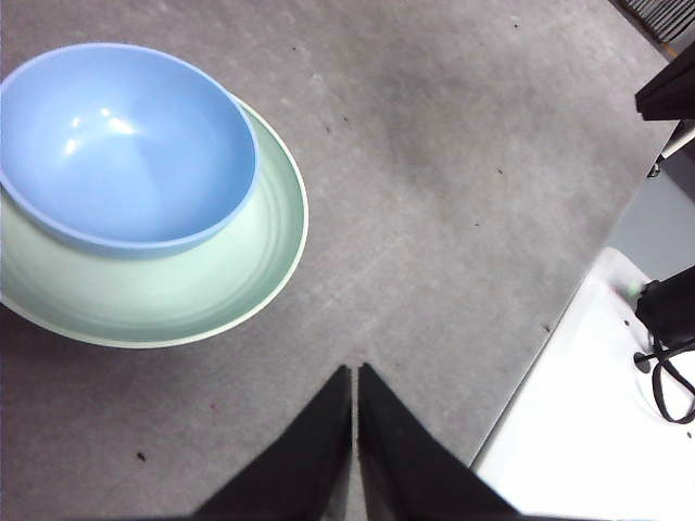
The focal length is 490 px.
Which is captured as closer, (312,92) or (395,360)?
(395,360)

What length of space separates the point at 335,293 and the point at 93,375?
0.16 meters

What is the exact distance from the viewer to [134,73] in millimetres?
290

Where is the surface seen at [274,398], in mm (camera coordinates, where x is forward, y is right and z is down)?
(300, -49, 84)

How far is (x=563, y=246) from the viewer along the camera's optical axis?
47.8cm

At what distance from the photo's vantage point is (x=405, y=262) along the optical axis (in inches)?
15.25

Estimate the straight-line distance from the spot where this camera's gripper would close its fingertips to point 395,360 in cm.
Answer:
22.8

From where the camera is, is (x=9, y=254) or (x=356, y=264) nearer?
(x=9, y=254)

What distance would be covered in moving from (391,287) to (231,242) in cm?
12.5

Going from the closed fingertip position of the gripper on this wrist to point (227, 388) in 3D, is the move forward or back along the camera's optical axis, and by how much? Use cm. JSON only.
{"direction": "forward", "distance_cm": 16.8}

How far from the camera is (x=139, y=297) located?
10.84 inches

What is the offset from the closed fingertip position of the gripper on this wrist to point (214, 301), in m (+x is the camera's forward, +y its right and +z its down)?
(0.167, -0.084, -0.006)

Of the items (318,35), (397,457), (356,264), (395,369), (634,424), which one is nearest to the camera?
(397,457)

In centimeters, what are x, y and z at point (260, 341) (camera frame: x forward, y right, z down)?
(31.3, -6.1, 5.1)

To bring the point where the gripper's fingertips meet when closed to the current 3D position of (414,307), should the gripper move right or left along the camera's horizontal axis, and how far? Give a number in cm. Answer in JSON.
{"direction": "right", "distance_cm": 4.3}

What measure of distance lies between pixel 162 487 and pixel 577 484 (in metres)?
0.29

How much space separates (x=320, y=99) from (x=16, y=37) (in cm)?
22.0

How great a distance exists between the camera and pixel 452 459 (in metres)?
0.08

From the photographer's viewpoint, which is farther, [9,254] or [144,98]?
[144,98]

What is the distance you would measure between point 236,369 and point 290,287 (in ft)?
0.22

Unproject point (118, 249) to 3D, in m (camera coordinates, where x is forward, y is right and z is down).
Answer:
(0.258, -0.123, -0.006)

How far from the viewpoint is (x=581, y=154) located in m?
0.56

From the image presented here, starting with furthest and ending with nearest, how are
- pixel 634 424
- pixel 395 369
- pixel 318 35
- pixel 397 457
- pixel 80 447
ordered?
pixel 318 35 → pixel 634 424 → pixel 395 369 → pixel 80 447 → pixel 397 457

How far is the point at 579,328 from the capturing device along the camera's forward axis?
0.44 m

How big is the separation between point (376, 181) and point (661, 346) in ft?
1.03

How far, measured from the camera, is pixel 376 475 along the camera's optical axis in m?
0.09

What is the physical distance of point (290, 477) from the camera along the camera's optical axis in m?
0.07
